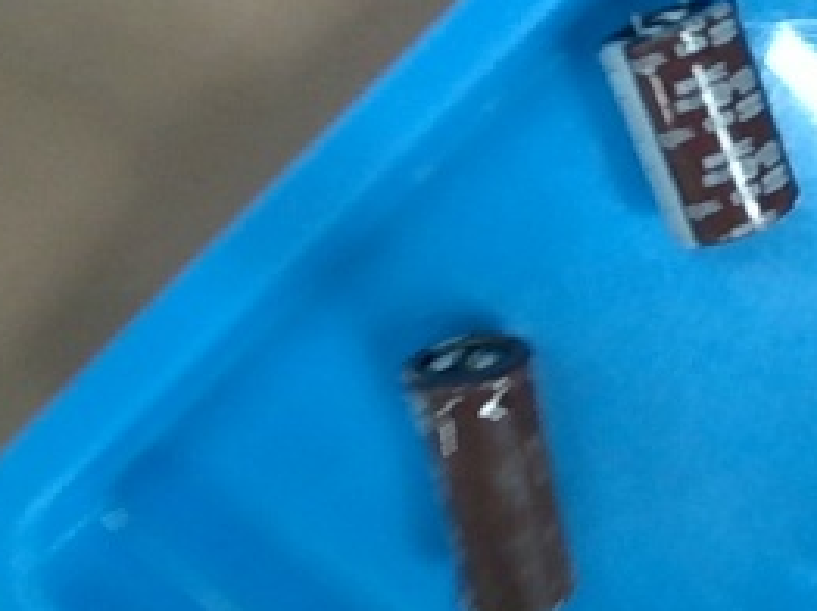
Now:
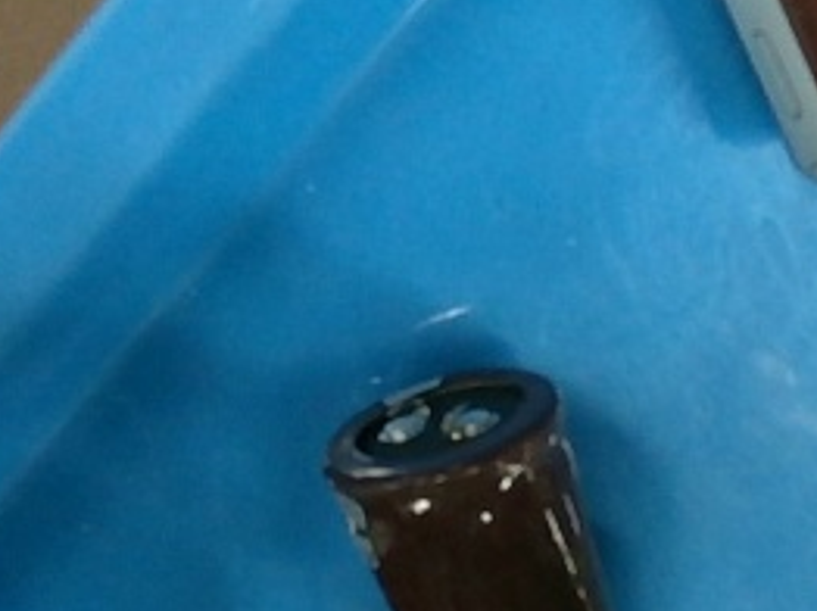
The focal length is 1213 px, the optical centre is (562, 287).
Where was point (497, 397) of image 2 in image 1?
[497, 349]
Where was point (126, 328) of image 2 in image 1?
[293, 294]
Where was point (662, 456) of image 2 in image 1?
[586, 390]
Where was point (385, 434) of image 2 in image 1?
[433, 364]
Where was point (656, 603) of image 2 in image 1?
[580, 473]
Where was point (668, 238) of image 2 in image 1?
[599, 266]
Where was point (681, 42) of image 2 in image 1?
[614, 159]
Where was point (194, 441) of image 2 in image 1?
[319, 361]
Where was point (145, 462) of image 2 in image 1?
[289, 371]
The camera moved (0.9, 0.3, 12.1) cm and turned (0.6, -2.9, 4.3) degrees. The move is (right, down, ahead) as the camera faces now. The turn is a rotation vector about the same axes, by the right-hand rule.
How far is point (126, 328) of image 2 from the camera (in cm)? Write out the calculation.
Same point in image 1: (293, 294)
Lens distortion: small
Corrected for the turn = (293, 294) rotated by (-0.6, 2.9, -4.3) degrees = (358, 324)
Shift in x = 358 − 126 = 232 px
Pixels from centre = 358 − 562 = -204 px
Depth = (focal length × move right − pixels from centre × move ahead) / shift = (1213 × 0.9 − (-204) × 12.1) / 232 = (1091.7 − (-2468.4)) / 232 = 3560.1 / 232 = 15.3 cm
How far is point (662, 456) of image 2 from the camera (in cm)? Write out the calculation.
Same point in image 1: (586, 390)
Lens distortion: small
Corrected for the turn = (586, 390) rotated by (-0.6, 2.9, -4.3) degrees = (656, 399)
Shift in y = 399 − 456 = -57 px
Pixels from centre = 399 − 287 = 112 px
Depth = (focal length × move down − pixels from centre × move ahead) / shift = (1213 × 0.3 − 112 × 12.1) / (-57) = (363.9 − 1355.2) / (-57) = -991.3 / (-57) = 17.4 cm
